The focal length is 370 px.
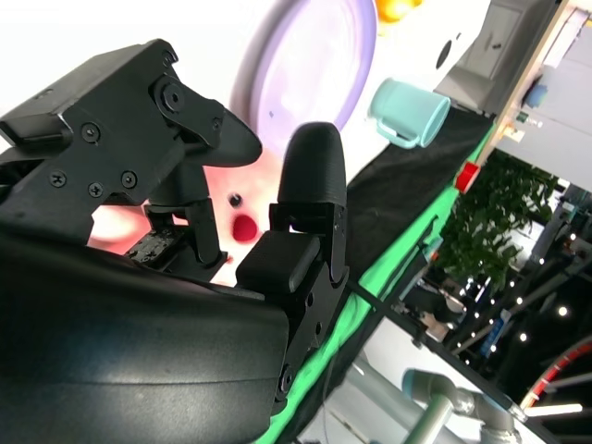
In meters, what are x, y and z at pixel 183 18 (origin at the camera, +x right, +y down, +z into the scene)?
(-0.072, -0.129, 0.227)

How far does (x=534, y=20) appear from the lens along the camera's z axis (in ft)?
5.380

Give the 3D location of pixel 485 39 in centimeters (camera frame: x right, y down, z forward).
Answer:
(90.0, -89.5, 174.1)

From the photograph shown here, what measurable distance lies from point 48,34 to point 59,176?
0.159 meters

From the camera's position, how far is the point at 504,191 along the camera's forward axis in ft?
10.561

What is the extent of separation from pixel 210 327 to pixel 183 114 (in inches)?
2.05

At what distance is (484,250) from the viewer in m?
3.446

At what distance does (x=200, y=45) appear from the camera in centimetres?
24.7

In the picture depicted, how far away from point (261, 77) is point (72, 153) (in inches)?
9.62

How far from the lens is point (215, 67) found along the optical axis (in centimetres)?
26.8

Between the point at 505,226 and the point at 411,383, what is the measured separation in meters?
2.520

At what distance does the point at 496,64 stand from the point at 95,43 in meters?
2.002

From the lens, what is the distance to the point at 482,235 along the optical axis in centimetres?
342.6

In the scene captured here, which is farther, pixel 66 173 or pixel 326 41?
pixel 326 41

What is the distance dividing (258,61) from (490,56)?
1.868 meters

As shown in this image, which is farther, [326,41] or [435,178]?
[435,178]

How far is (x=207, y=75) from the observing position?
0.868 feet

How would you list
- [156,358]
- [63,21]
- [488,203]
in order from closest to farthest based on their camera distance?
[156,358] < [63,21] < [488,203]

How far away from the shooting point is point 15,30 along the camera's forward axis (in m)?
0.164

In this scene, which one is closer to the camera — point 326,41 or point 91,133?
point 91,133

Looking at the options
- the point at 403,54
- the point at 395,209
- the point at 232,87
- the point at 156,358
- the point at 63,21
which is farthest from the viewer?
the point at 395,209

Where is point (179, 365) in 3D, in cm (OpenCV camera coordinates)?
(-2.1, 2.5, 6.4)

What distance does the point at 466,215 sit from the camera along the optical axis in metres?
3.439
